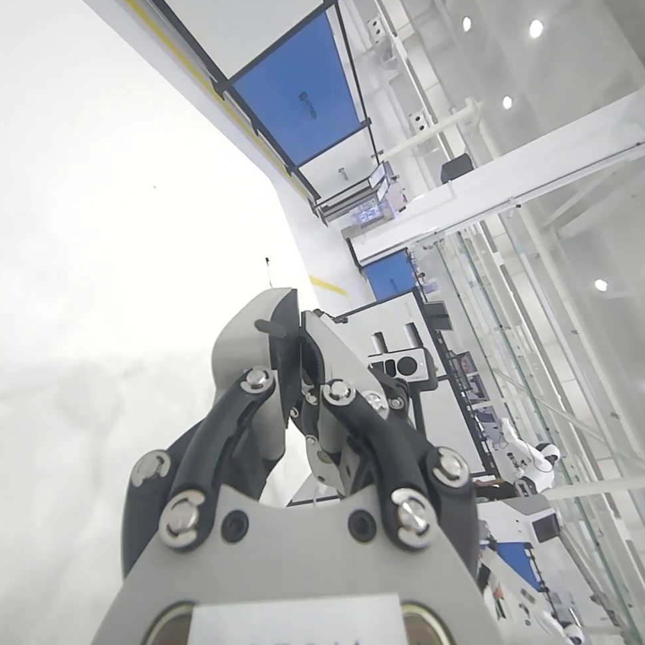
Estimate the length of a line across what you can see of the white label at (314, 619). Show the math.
Real size ~ 3.4 cm
Opposite edges: (192, 619), (402, 619)
Size in pixels = 402 - 192 = 210 px
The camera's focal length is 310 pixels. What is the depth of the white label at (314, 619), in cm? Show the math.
Depth = focal length * real size / size in pixels = 310 * 3.4 / 210 = 5.0 cm
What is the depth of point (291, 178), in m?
3.508
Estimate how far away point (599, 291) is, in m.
3.330
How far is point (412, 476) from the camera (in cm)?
6.7
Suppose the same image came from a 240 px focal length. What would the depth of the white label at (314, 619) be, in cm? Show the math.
Depth = focal length * real size / size in pixels = 240 * 3.4 / 210 = 3.9 cm
